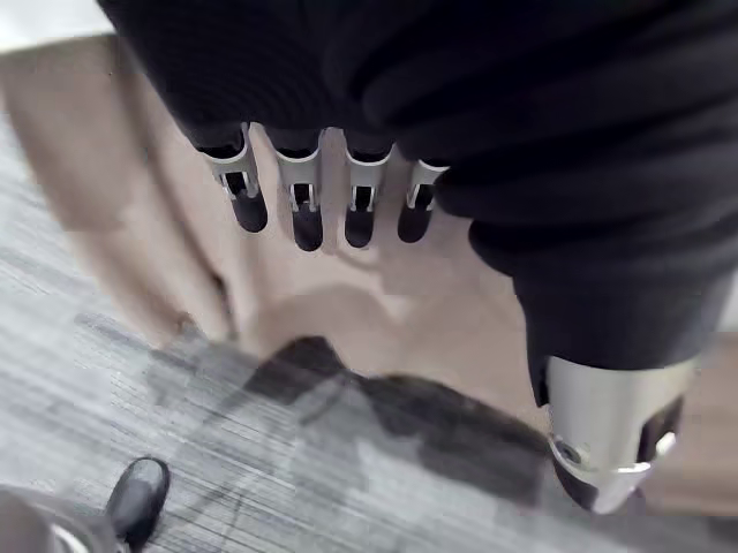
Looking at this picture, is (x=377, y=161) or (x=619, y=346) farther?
(x=377, y=161)

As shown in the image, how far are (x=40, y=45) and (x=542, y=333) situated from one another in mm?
183

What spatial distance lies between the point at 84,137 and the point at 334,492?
0.50 meters

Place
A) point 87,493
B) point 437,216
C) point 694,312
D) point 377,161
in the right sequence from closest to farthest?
point 694,312 < point 377,161 < point 437,216 < point 87,493

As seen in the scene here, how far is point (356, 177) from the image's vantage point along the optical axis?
0.468 feet

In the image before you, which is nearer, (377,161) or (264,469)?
(377,161)

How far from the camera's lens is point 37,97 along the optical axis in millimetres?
133

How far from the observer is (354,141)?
121mm

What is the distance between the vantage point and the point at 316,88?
0.219 feet

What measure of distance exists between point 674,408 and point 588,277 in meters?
0.04

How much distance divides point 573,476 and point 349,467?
0.47 metres

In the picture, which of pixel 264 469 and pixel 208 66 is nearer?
pixel 208 66

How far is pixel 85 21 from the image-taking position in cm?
11.0

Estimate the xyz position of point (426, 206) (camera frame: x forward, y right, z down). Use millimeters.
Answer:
(147, 20, -34)

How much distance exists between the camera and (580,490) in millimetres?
98

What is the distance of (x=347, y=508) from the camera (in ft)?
1.61

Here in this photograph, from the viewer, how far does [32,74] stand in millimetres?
126

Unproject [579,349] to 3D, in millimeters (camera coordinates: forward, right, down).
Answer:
(66, 38, 12)

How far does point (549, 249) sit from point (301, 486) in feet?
1.77

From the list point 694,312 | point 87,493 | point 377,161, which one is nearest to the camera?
point 694,312

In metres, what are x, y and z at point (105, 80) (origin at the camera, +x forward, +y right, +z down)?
(0.133, -0.105, -0.080)

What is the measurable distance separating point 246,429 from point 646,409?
0.54 metres

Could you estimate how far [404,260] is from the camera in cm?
22.4
